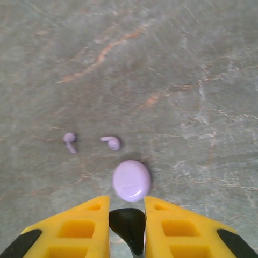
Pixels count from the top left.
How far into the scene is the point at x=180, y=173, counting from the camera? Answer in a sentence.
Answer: Judging by eye, the point at x=180, y=173 is 0.239 m from the camera.
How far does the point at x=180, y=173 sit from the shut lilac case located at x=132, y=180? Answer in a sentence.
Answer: Going straight from the shut lilac case located at x=132, y=180 to the point at x=180, y=173 covers 0.056 m.
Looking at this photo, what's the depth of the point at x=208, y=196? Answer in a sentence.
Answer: Judging by eye, the point at x=208, y=196 is 0.222 m from the camera.
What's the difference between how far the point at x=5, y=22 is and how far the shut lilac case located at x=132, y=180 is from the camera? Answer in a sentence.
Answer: The depth of the point at x=5, y=22 exceeds that of the shut lilac case located at x=132, y=180 by 0.231 m.
